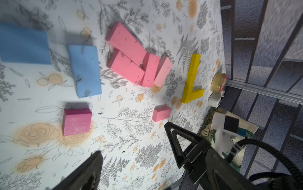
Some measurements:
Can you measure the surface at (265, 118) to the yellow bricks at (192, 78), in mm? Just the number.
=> 649
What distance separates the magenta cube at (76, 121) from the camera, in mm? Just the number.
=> 140
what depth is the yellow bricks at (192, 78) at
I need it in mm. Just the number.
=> 338
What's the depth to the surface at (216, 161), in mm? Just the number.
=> 78
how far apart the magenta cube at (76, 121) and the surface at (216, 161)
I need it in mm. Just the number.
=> 161
